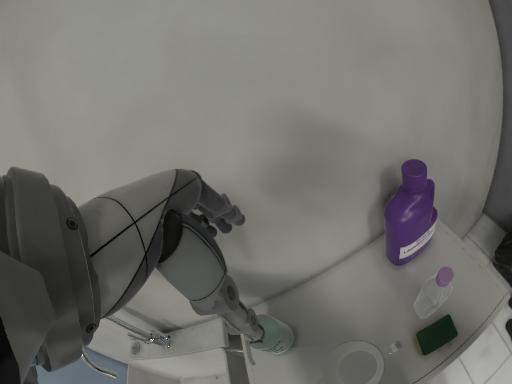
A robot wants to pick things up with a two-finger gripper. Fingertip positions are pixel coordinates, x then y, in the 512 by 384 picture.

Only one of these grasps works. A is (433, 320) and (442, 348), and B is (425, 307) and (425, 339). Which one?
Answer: A

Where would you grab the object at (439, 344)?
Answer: [[429, 321], [439, 351]]

